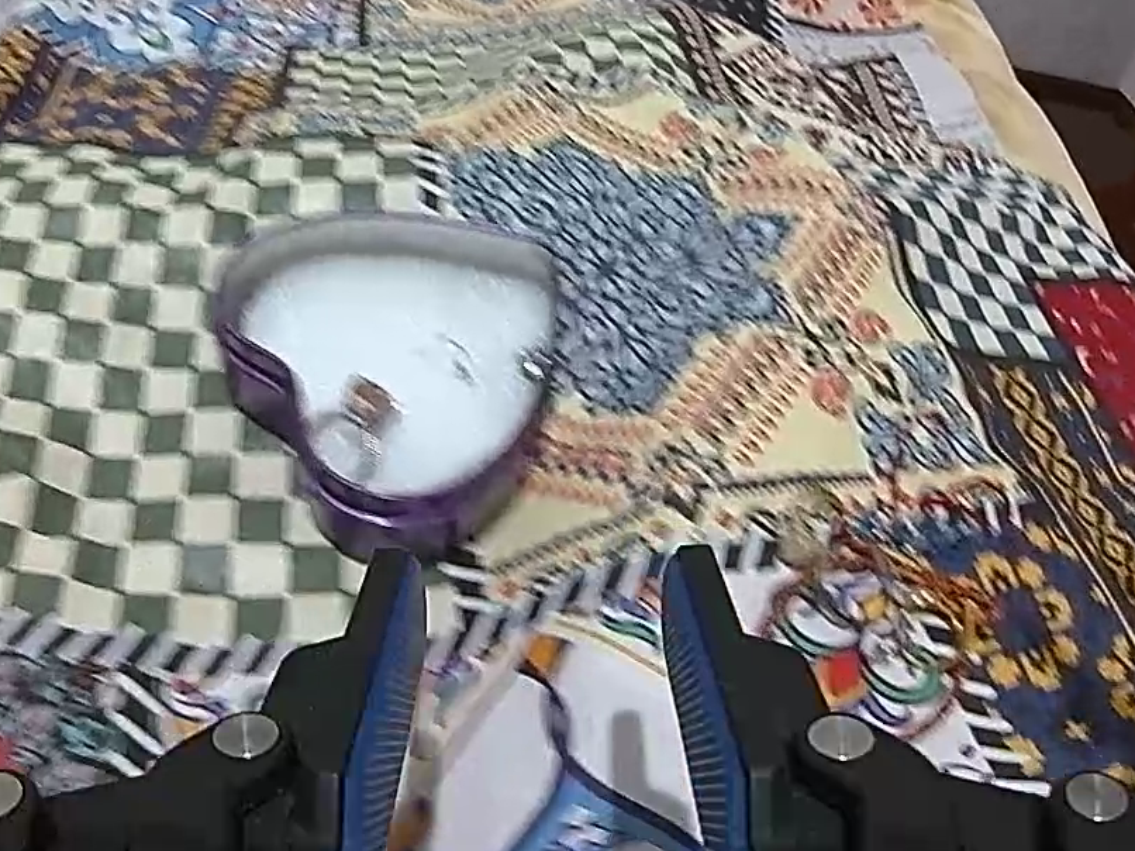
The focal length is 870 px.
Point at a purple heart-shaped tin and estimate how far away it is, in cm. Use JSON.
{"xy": [392, 372], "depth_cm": 23.3}
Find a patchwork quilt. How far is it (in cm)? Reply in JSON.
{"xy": [686, 235], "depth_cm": 31.9}
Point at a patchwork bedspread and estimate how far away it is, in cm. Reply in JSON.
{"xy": [827, 235], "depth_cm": 28.8}
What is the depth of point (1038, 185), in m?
0.411
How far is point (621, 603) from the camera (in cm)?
19.2
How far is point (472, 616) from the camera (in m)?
0.208
